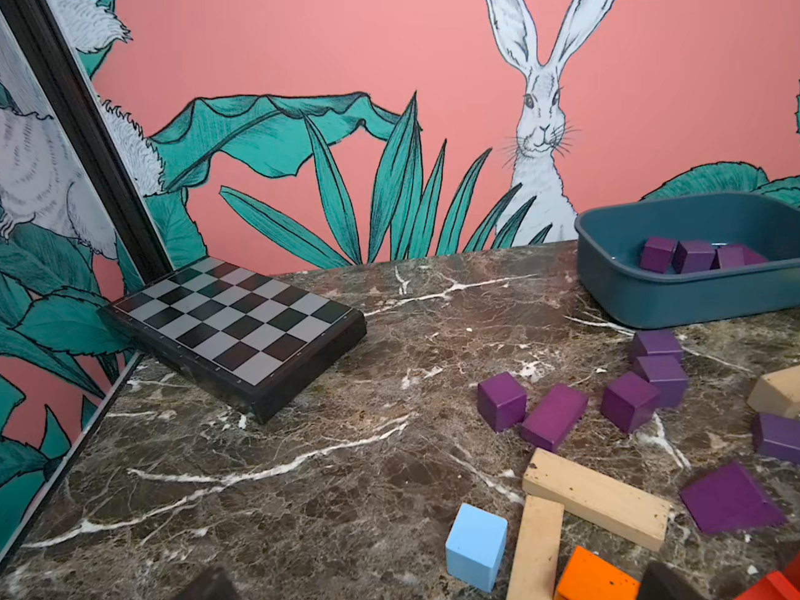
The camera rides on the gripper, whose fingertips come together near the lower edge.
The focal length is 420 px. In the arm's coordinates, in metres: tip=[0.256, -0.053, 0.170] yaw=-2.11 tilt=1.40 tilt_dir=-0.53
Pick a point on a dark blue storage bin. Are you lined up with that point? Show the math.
Dark blue storage bin: pixel (683, 301)
Spot straight below the gripper: below the image
Error right in the image ≈ 0.234 m
Error up in the image ≈ 0.295 m
Image right, in the arm's axes = (cos(yaw), sin(yaw)) = (cos(-2.11), sin(-2.11)) = (-0.513, -0.858)
Image up, in the arm's axes = (-sin(yaw), cos(yaw)) = (0.858, -0.513)
Move = error right × image right + error up × image up = 0.234 × (-0.513, -0.858) + 0.295 × (0.858, -0.513) = (0.133, -0.352) m
Goal = tip + move = (0.256, -0.053) + (0.133, -0.352) = (0.389, -0.405) m
Distance to move = √(0.133² + (-0.352)²) = 0.376 m
Lined up (within 0.02 m)? 0.376 ≥ 0.02, so no
